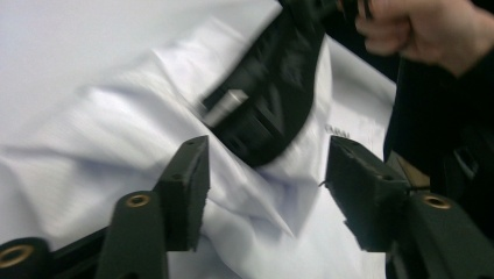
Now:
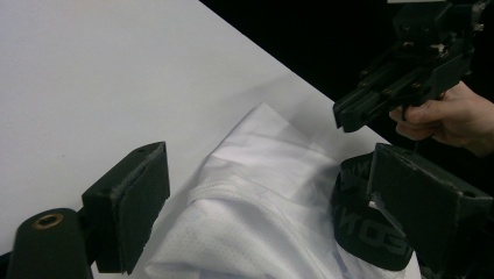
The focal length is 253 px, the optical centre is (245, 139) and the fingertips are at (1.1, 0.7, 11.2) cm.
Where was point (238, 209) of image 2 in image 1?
[140, 101]
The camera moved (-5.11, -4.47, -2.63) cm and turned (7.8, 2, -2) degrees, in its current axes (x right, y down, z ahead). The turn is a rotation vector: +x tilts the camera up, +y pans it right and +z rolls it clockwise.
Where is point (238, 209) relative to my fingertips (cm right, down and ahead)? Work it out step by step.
Match in image 1: (140, 101)
Lens distortion: small
Without the rotation = (140, 101) rotated by (-7.8, -2, 2) degrees = (132, 132)
Shift in x = 132 − 238 = -106 px
Pixels from centre = 132 − 245 = -113 px
Depth = (focal length × move right − pixels from centre × move ahead) / shift = (253 × (-5.11) − (-113) × (-2.63)) / (-106) = (-1292.83 − 297.19) / (-106) = -1590.02 / (-106) = 15.0 cm
Right of the camera = (x − centre x) × depth / focal length = (238 − 245) × 15.0 / 253 = -0.4 cm
Down from the camera = (y − centre y) × depth / focal length = (209 − 139) × 15.0 / 253 = 4.2 cm
Offset = (right, down, depth) − fingertips = (-0.4, 4.2, 15.0) − (1.1, 0.7, 11.2) = (-1.5, 3.5, 3.8) cm
Would the fingertips close on that exact spot? no
